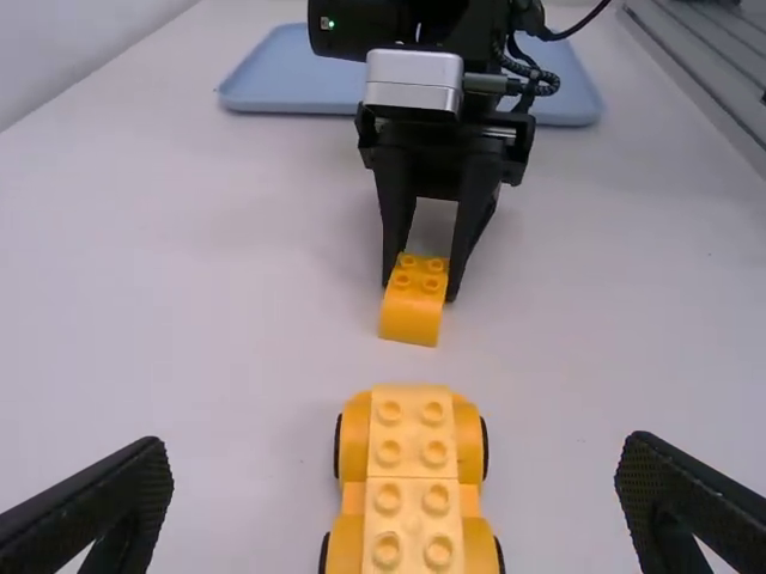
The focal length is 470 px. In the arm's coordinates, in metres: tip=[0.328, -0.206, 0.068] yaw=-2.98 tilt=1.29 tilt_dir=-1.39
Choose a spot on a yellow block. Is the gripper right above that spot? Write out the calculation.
Yellow block: pixel (415, 292)
Spot straight below the gripper: (406, 569)
Offset right in the image ≈ 0.007 m
Offset up in the image ≈ 0.139 m
Image right, in the arm's axes = (cos(yaw), sin(yaw)) = (cos(-2.98), sin(-2.98)) = (-0.987, -0.161)
Image up, in the arm's axes = (-sin(yaw), cos(yaw)) = (0.161, -0.987)
Move = offset right × image right + offset up × image up = 0.007 × (-0.987, -0.161) + 0.139 × (0.161, -0.987) = (0.015, -0.138) m
New position = tip + move = (0.328, -0.206) + (0.015, -0.138) = (0.343, -0.344) m
Length of the move = √(0.015² + (-0.138)²) = 0.139 m
Lined up (within 0.02 m)? 0.139 ≥ 0.02, so no
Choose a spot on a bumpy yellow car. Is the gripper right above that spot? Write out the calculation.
Bumpy yellow car: pixel (411, 441)
Spot straight below the gripper: (406, 569)
Offset right in the image ≈ 0.002 m
Offset up in the image ≈ 0.043 m
Image right, in the arm's axes = (cos(yaw), sin(yaw)) = (cos(-2.98), sin(-2.98)) = (-0.987, -0.161)
Image up, in the arm's axes = (-sin(yaw), cos(yaw)) = (0.161, -0.987)
Move = offset right × image right + offset up × image up = 0.002 × (-0.987, -0.161) + 0.043 × (0.161, -0.987) = (0.005, -0.043) m
New position = tip + move = (0.328, -0.206) + (0.005, -0.043) = (0.333, -0.249) m
Length of the move = √(0.005² + (-0.043)²) = 0.043 m
Lined up (within 0.02 m)? 0.043 ≥ 0.02, so no
